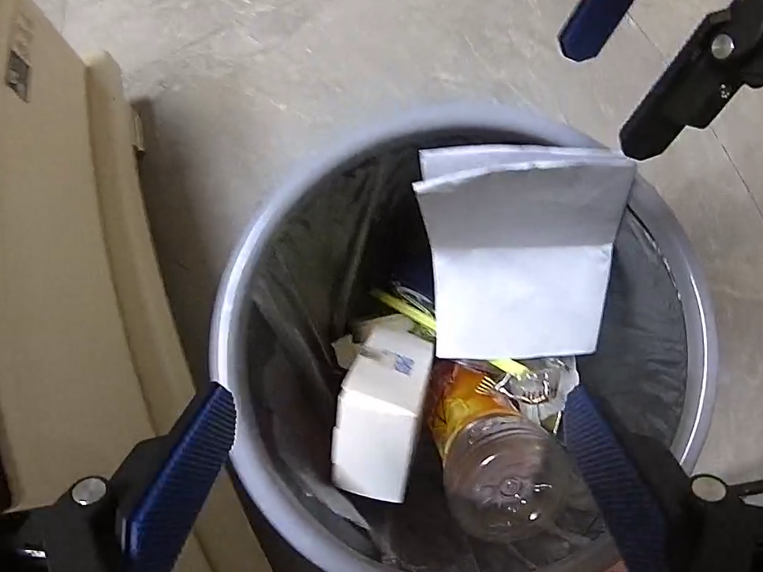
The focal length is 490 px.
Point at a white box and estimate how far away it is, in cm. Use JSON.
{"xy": [377, 432], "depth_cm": 22.8}
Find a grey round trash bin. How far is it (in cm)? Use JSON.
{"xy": [239, 282], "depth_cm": 20.4}
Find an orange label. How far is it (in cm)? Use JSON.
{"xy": [468, 403], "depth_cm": 28.0}
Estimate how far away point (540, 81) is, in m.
0.498
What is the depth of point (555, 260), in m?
0.255
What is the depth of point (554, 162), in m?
0.204
